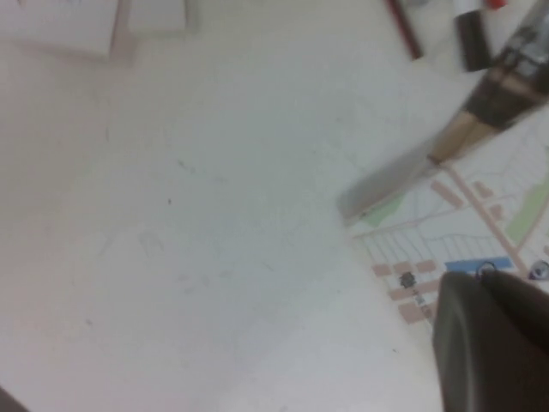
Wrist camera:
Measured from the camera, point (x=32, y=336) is 13 inches away.
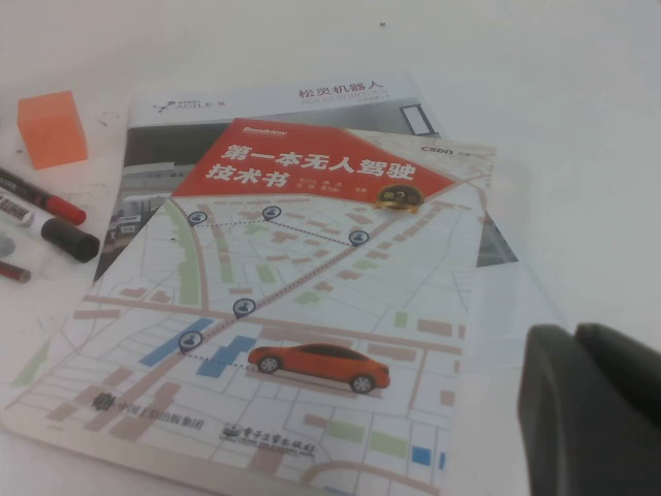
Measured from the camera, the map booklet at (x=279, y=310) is 11 inches away.
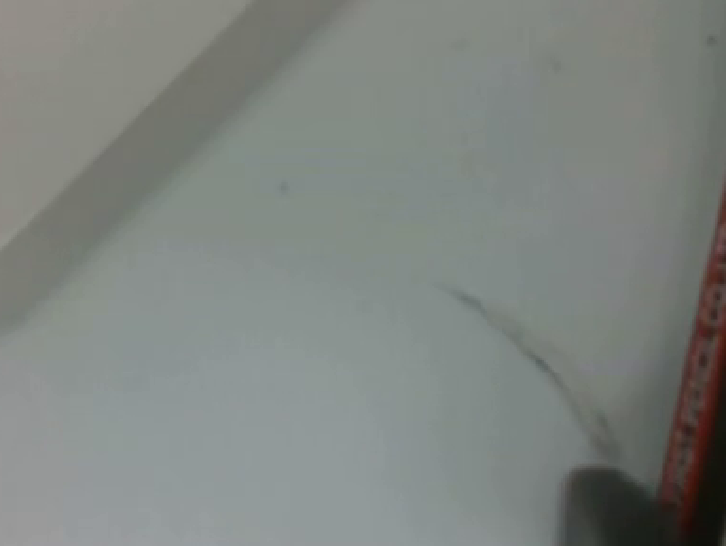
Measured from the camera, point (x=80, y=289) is 5 inches away.
